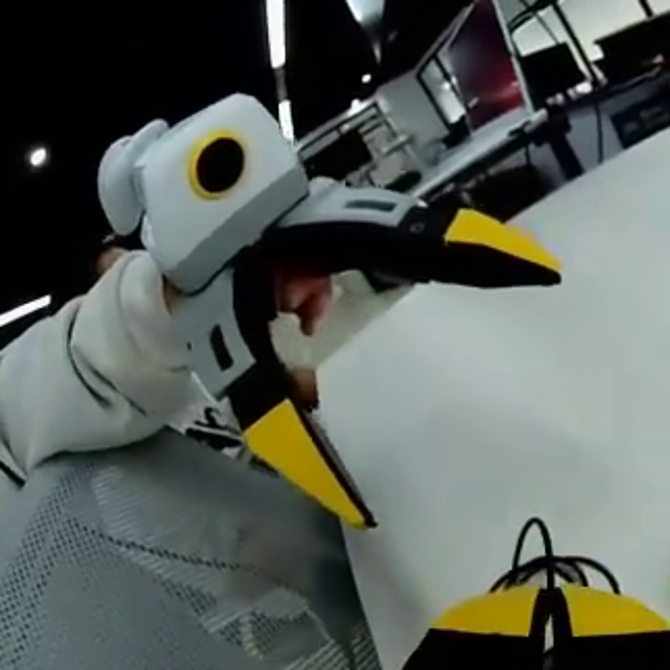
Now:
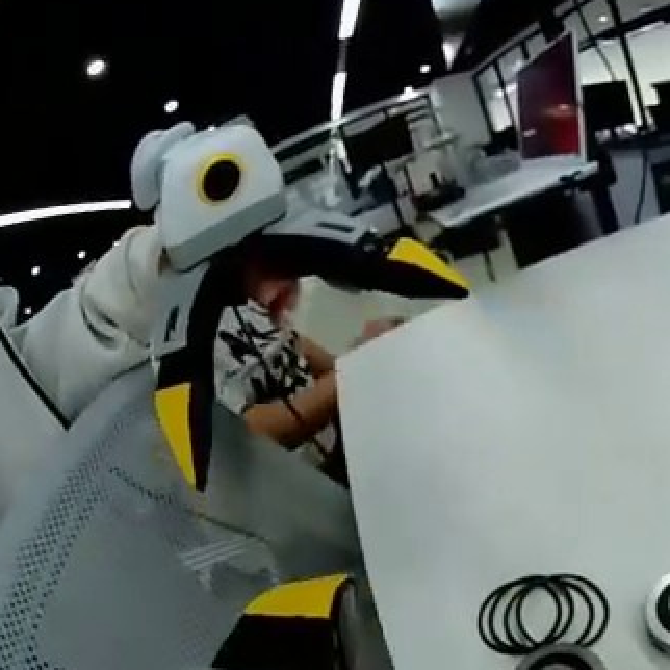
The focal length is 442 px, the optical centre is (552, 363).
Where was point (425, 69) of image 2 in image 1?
[366, 79]
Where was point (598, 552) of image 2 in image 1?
[616, 516]
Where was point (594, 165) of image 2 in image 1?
[542, 113]
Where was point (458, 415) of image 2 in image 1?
[440, 394]
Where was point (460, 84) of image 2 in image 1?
[406, 85]
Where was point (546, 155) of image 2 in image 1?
[493, 118]
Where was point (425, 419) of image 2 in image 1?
[407, 407]
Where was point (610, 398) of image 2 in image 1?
[601, 335]
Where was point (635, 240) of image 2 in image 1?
[606, 177]
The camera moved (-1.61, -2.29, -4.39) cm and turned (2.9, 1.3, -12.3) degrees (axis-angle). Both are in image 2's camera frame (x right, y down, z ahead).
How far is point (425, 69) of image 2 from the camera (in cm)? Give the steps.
Same point in image 1: (366, 79)
Lens distortion: too large to triangulate
Depth: about 331.3 cm
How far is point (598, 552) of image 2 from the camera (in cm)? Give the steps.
Same point in image 1: (616, 516)
Lens distortion: too large to triangulate
Depth: about 21.5 cm
